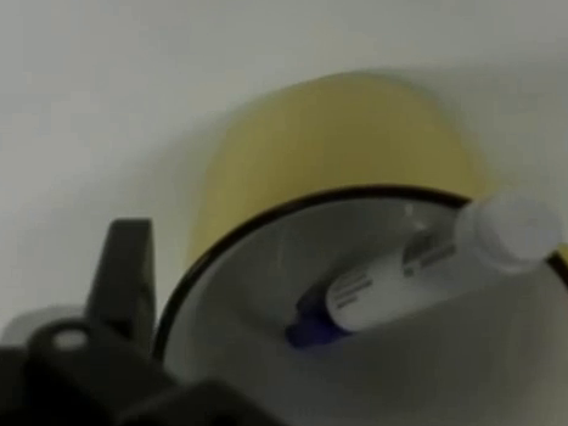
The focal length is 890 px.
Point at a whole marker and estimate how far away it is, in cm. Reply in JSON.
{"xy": [499, 241], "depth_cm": 15.0}
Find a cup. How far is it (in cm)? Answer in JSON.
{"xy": [348, 168], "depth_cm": 18.5}
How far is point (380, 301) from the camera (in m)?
0.204
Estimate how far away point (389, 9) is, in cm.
24.4
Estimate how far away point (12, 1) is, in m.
0.246
